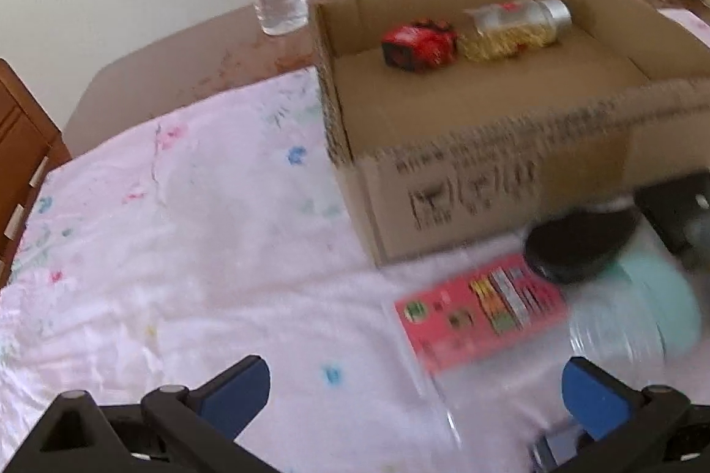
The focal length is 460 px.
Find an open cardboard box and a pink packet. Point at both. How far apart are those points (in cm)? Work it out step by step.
Open cardboard box: pixel (550, 148), depth: about 21.1 cm
Pink packet: pixel (480, 310), depth: about 21.6 cm
Difference in the image plane: about 8.5 cm
Depth difference = 21.6 - 21.1 = 0.5 cm
Total distance = sqrt(difference in the image plane^2 + depth difference^2) = sqrt(8.5^2 + 0.5^2) = 8.5 cm
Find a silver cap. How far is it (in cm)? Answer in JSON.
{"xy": [555, 13], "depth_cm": 33.1}
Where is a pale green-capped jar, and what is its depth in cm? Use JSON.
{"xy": [642, 319], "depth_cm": 18.9}
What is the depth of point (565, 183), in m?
0.233
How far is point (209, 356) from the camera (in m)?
0.223
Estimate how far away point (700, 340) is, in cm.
19.7
